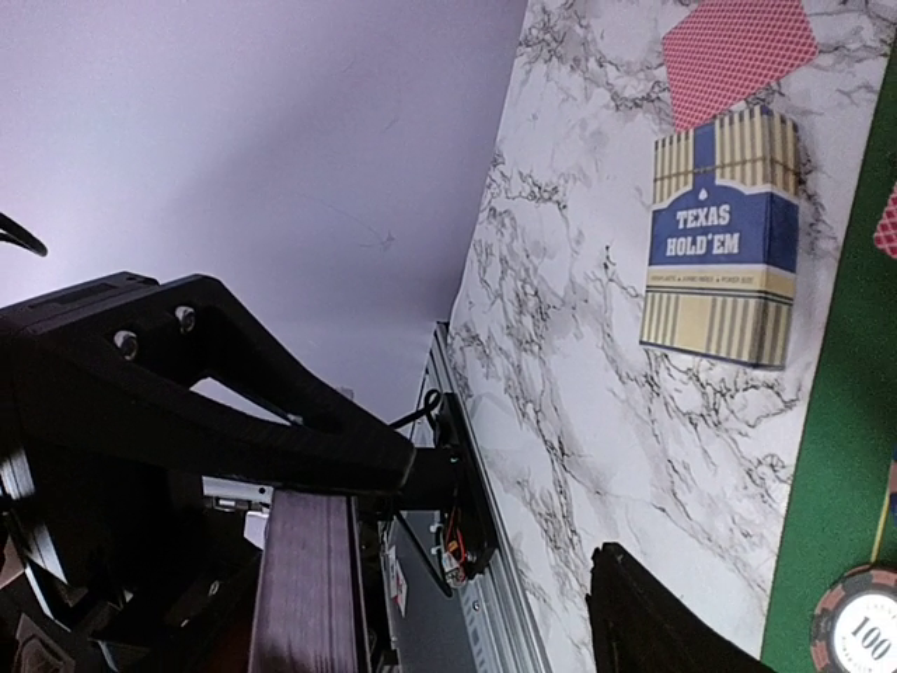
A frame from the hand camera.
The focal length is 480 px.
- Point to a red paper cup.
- Can't see any red paper cup.
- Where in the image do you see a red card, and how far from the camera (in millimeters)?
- 736,56, 154 millimeters
